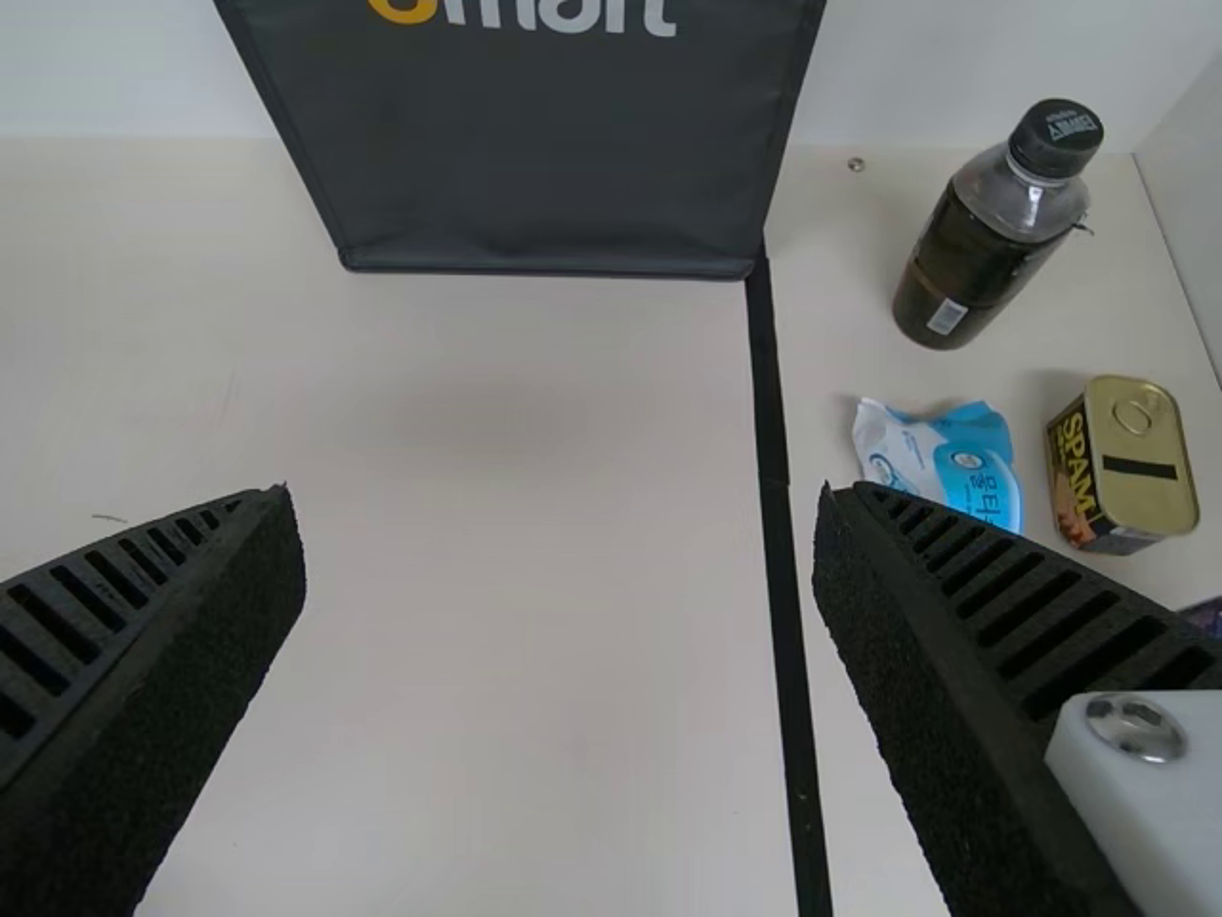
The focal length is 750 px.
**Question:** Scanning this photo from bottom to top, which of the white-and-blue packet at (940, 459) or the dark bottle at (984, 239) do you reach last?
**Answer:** the dark bottle

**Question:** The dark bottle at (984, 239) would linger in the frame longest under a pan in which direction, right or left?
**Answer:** right

